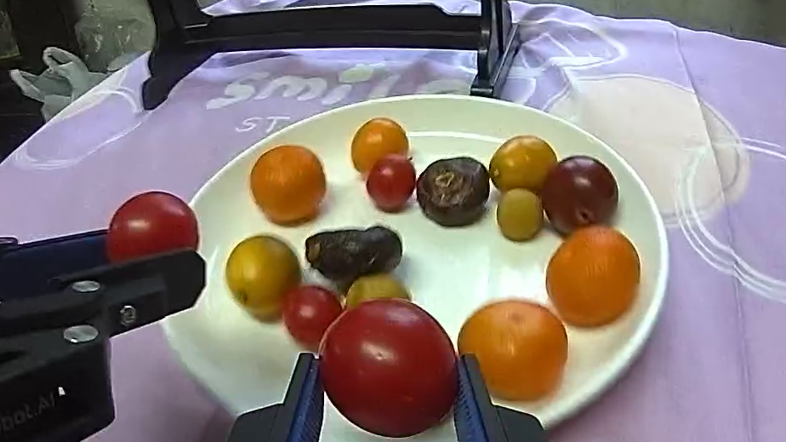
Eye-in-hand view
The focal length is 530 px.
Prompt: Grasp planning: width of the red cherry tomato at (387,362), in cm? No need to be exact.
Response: Close to 3cm.

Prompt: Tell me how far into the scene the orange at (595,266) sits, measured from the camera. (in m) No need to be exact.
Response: I'd estimate 0.21m.

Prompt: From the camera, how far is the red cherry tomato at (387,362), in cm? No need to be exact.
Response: The camera is 11cm from the red cherry tomato at (387,362).

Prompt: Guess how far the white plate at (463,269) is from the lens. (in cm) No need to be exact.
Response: It's roughly 27cm from the lens.

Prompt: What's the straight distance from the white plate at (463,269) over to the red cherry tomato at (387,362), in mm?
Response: Roughly 167mm.

